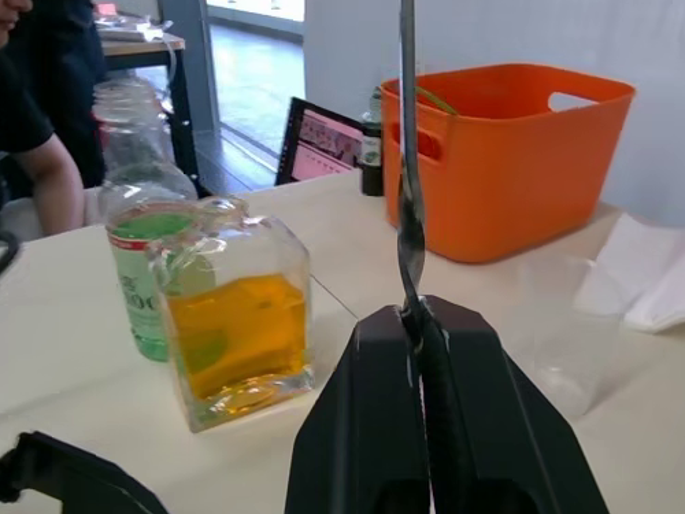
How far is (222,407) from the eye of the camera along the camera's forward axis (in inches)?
13.75

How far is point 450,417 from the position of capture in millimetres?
64

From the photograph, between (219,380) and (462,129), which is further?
(462,129)

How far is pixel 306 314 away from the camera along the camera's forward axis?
352 millimetres

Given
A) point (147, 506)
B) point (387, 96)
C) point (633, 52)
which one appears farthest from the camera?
point (633, 52)

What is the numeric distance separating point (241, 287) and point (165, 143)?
0.377 feet

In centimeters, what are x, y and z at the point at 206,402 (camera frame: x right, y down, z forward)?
(-8.7, 9.3, 34.2)

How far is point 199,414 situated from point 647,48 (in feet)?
2.371

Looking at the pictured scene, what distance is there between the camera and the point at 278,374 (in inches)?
14.21

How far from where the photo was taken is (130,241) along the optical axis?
36.4 centimetres

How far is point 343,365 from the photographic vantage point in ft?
0.244

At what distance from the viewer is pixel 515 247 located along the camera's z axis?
565 mm

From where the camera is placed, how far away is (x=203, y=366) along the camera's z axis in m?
0.330

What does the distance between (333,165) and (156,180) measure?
76.4 cm

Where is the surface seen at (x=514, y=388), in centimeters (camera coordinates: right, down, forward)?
(2.2, 1.7, 6.7)

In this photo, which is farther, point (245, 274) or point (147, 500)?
point (245, 274)

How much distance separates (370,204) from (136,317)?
0.350m

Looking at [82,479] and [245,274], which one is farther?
[245,274]

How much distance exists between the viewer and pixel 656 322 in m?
0.439

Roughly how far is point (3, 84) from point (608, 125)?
1.004 m

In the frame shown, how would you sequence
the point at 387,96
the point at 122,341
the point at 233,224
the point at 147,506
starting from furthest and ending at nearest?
1. the point at 387,96
2. the point at 122,341
3. the point at 233,224
4. the point at 147,506

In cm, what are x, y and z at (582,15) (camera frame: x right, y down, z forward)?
(34.7, -34.8, 77.5)

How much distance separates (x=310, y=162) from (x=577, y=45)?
56.6 cm
